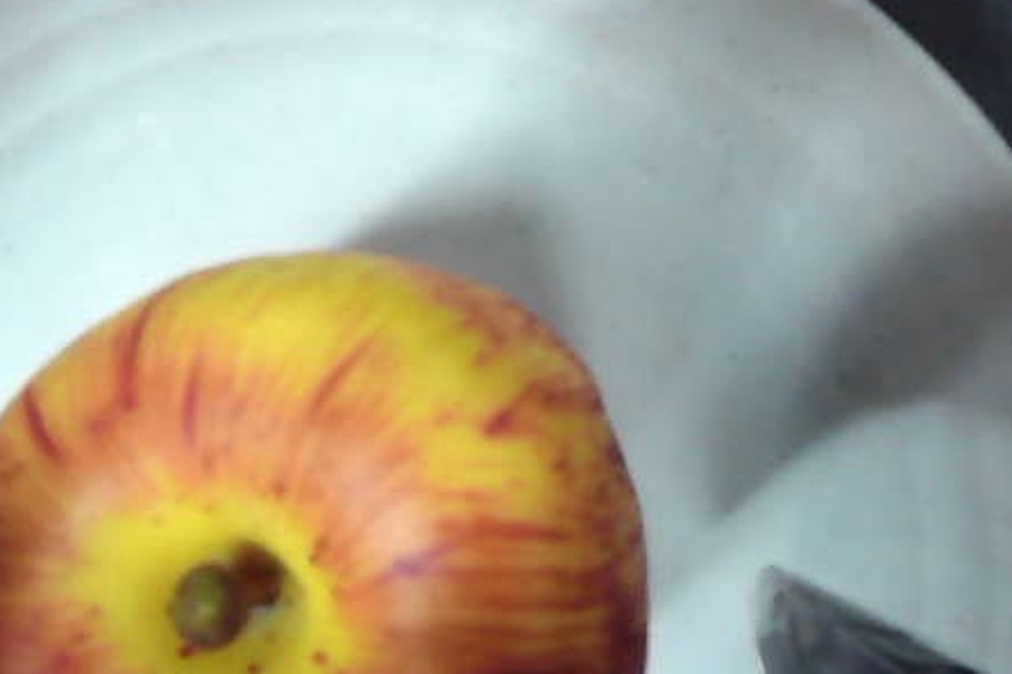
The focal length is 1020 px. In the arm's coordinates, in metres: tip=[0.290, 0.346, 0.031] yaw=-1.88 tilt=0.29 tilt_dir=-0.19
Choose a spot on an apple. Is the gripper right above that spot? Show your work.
Apple: pixel (291, 595)
Spot straight below the gripper: (409, 595)
Gap right in the picture ≈ -0.009 m
Gap up in the picture ≈ 0.013 m
Picture right, in the arm's axes = (cos(yaw), sin(yaw)) = (cos(-1.88), sin(-1.88)) = (-0.304, -0.953)
Picture up, in the arm's axes = (-sin(yaw), cos(yaw)) = (0.953, -0.304)
Move = gap right · picture right + gap up · picture up = -0.009 · (-0.304, -0.953) + 0.013 · (0.953, -0.304) = (0.015, 0.005) m
New position = tip + move = (0.290, 0.346) + (0.015, 0.005) = (0.305, 0.351) m
Length of the move = √(0.015² + 0.005²) = 0.016 m
Lined up (within 0.02 m)? 0.016 < 0.02, so yes
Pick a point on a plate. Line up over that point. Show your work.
Plate: pixel (688, 132)
Spot straight below the gripper: (409, 595)
Gap right in the picture ≈ 0.036 m
Gap up in the picture ≈ 0.062 m
Picture right, in the arm's axes = (cos(yaw), sin(yaw)) = (cos(-1.88), sin(-1.88)) = (-0.304, -0.953)
Picture up, in the arm's axes = (-sin(yaw), cos(yaw)) = (0.953, -0.304)
Move = gap right · picture right + gap up · picture up = 0.036 · (-0.304, -0.953) + 0.062 · (0.953, -0.304) = (0.048, -0.053) m
New position = tip + move = (0.290, 0.346) + (0.048, -0.053) = (0.338, 0.293) m
Length of the move = √(0.048² + (-0.053)²) = 0.072 m
Lined up to begin with (within 0.02 m)? 0.072 ≥ 0.02, so no
